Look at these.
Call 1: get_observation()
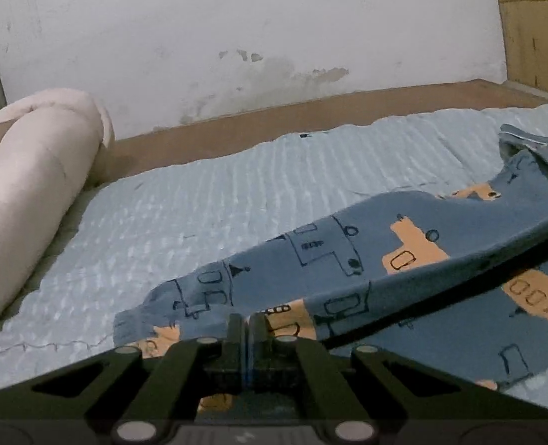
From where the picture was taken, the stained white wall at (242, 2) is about 122 centimetres away.
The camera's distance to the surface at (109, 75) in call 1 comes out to 133 centimetres.
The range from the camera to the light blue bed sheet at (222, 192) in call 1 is 50 centimetres.
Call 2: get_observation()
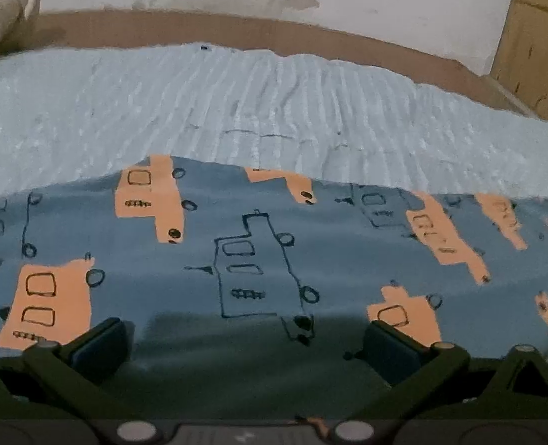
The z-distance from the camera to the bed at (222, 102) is 38 centimetres.
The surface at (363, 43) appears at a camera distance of 109 centimetres.
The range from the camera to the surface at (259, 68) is 48 centimetres.
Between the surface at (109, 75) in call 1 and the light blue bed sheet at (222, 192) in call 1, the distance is 117 centimetres.
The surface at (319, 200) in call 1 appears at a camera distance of 42 centimetres.
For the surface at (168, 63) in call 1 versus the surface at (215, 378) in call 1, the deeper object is the surface at (168, 63) in call 1.
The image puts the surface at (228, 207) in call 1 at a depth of 45 centimetres.
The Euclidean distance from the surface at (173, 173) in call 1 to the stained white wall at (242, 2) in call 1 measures 97 centimetres.
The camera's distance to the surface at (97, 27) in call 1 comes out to 124 centimetres.
